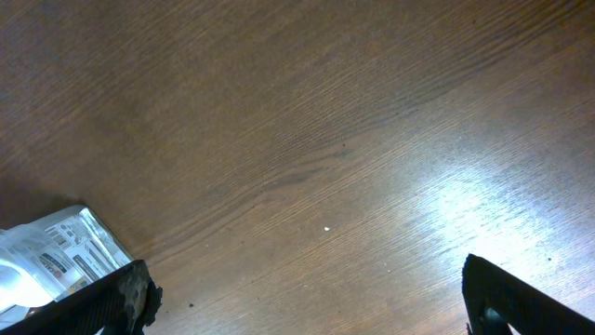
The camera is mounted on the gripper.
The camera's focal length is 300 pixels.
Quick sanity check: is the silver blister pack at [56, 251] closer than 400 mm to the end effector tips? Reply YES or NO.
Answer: YES
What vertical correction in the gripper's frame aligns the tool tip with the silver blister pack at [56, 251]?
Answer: down: 108 mm
